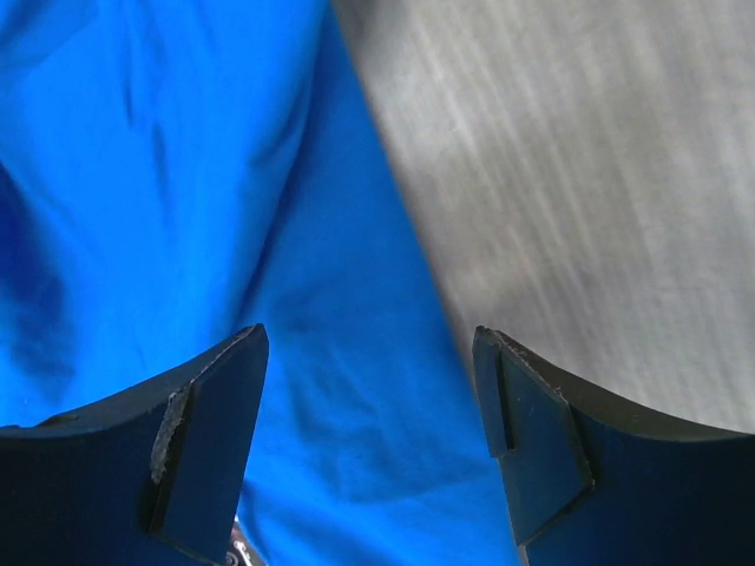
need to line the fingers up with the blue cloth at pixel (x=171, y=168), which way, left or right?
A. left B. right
A.
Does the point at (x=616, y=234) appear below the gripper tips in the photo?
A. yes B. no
B.
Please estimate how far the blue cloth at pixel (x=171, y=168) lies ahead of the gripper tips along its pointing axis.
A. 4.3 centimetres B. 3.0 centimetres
A.
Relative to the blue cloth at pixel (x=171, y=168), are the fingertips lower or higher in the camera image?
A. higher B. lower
B.
